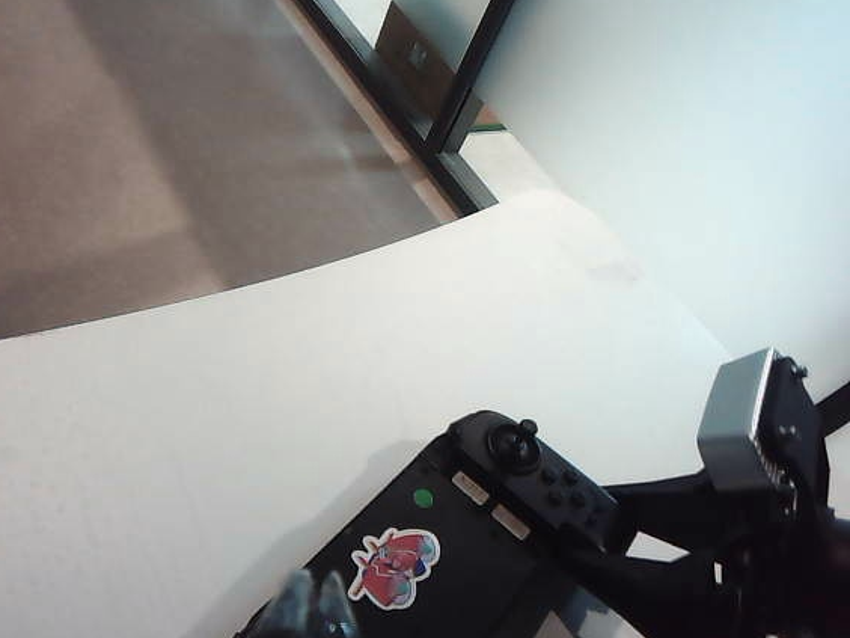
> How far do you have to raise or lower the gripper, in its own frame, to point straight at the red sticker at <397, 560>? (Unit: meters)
You'd move 0.168 m down.
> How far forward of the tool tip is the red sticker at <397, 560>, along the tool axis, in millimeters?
That'd be 162 mm.
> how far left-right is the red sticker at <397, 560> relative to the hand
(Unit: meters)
That's 0.015 m right.
